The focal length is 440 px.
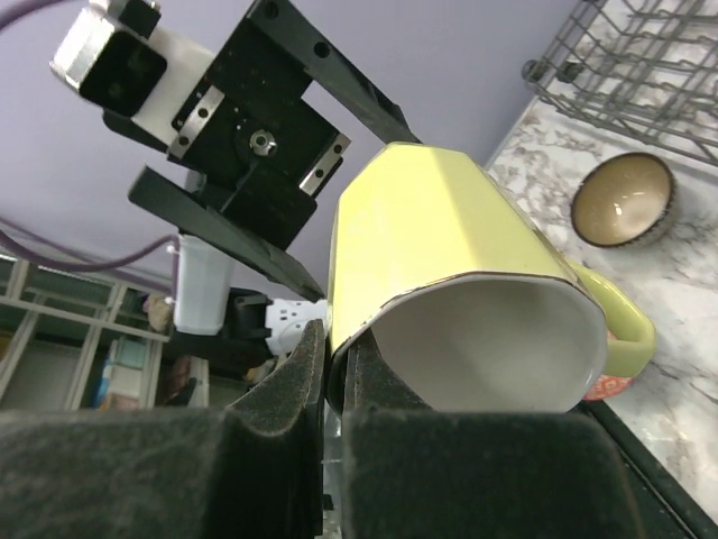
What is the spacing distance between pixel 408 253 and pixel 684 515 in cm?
46.3

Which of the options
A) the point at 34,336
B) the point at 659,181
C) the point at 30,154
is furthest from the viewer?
the point at 34,336

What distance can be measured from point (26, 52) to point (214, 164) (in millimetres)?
476

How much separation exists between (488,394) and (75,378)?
2.627 m

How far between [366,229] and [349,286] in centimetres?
2.4

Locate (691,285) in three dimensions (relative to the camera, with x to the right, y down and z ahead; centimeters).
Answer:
(34.1, 1.3, 45.0)

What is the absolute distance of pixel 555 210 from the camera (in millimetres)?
624

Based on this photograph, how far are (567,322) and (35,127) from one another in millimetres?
717

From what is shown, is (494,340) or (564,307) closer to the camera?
(564,307)

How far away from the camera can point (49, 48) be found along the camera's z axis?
21.60 inches

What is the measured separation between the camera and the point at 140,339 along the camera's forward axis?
2.647 meters

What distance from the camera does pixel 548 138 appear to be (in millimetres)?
677

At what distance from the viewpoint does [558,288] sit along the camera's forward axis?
11.0 cm

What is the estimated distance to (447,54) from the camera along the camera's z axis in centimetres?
69.1

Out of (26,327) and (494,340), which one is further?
(26,327)

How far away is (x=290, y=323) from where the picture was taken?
1.875 ft

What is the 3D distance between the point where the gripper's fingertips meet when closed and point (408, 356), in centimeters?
2.8

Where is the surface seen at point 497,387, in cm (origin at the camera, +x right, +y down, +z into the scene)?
(4.8, 4.1, 15.5)

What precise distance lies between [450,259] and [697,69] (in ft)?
1.956

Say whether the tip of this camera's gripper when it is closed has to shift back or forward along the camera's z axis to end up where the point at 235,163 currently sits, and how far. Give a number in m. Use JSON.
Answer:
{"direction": "forward", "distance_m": 0.126}

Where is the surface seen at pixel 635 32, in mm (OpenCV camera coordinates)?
(376, -331, 598)

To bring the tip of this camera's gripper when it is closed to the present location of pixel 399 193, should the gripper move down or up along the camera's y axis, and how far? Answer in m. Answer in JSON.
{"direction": "up", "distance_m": 0.045}

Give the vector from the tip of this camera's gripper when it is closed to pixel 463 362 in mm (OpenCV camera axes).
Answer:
(43, 14, 14)

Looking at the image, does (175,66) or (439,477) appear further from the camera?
(175,66)

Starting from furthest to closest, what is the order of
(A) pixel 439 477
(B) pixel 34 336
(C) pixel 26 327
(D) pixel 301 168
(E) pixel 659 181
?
(B) pixel 34 336 > (C) pixel 26 327 > (E) pixel 659 181 > (D) pixel 301 168 > (A) pixel 439 477

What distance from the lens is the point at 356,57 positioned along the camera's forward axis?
0.662 m

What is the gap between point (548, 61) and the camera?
0.666 meters
